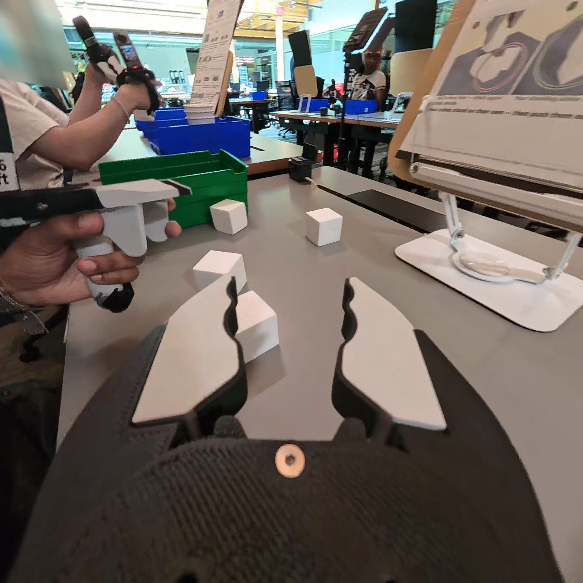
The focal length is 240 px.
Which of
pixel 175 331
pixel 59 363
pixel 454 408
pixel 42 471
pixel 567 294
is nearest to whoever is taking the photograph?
pixel 454 408

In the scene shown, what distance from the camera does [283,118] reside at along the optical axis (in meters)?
2.792

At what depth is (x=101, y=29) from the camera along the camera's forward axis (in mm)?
4168

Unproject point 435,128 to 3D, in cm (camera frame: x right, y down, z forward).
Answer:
(18.2, -20.7, 31.0)

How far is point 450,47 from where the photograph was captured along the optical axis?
303mm

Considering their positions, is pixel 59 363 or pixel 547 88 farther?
pixel 59 363

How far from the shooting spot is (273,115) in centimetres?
286.2

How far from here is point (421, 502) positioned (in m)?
0.045

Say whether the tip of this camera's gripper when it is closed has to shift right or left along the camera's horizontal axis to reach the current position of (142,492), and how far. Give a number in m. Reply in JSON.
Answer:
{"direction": "left", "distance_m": 0.027}

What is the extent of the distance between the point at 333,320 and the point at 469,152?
0.815 feet

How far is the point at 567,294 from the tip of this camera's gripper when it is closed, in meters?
0.414

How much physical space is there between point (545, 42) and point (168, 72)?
6914 millimetres

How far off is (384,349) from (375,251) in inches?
14.95

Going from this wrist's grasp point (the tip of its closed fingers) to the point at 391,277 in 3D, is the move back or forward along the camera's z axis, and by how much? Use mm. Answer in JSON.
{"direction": "forward", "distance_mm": 228}

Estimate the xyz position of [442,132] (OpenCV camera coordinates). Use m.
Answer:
(0.188, -0.197, 0.303)

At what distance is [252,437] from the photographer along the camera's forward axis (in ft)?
0.679

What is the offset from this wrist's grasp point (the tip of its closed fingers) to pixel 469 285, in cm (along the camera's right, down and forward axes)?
(25.4, -0.2, 20.3)

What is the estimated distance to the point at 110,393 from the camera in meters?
0.067

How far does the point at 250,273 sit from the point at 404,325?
0.317 metres

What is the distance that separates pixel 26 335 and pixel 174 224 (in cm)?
159.4

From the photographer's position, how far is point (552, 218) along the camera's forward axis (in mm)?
230

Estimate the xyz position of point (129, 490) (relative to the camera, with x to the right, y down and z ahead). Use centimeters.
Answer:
(-3.0, 3.7, 4.6)

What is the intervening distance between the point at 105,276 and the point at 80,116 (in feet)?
2.739

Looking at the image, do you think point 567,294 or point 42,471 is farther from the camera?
point 567,294

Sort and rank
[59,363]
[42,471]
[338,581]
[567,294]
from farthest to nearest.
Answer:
[59,363] > [567,294] > [42,471] > [338,581]

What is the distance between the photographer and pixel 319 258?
1.370 ft

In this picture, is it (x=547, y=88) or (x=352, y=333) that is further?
(x=547, y=88)
